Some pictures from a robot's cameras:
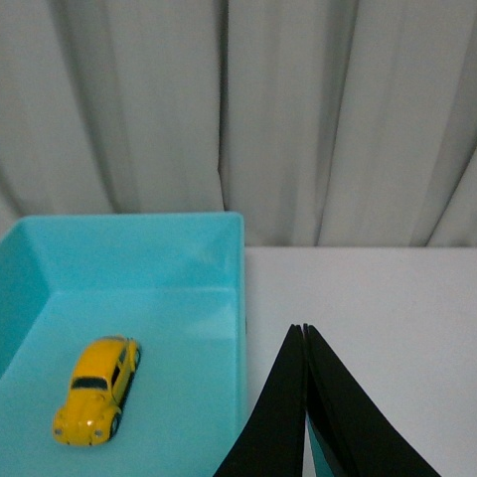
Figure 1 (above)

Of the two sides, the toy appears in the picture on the left.
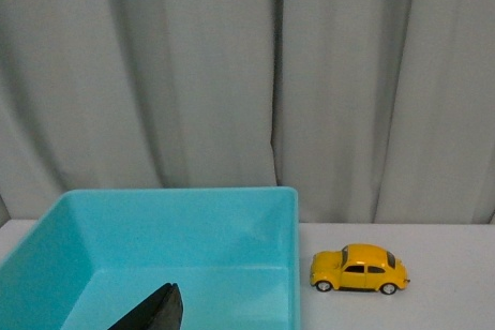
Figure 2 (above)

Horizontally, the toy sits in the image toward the right.
